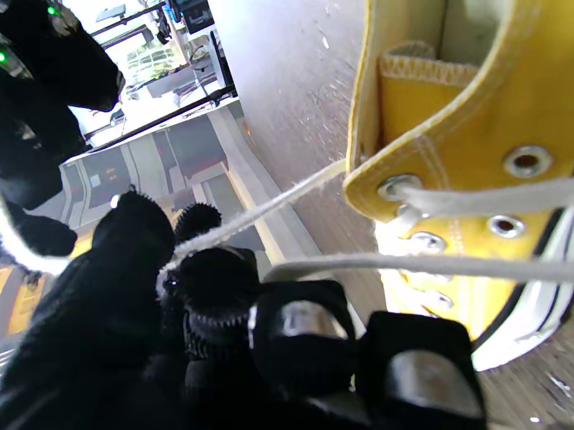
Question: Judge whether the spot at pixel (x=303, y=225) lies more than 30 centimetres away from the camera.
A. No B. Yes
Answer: B.

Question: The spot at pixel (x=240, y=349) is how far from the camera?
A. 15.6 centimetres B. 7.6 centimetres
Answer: B.

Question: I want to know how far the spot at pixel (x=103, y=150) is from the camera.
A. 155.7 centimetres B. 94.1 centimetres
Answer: B.

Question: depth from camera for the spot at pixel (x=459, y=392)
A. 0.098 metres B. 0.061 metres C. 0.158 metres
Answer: B.

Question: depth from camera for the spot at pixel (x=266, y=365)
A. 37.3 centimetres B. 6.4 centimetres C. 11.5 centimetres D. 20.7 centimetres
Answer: B.

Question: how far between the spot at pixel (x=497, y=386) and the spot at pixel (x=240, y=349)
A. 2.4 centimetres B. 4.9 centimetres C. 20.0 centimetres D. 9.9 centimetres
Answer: C.

